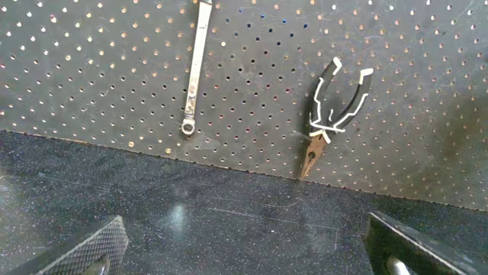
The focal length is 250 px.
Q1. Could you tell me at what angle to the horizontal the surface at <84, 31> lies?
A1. 83°

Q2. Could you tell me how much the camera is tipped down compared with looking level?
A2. 30°

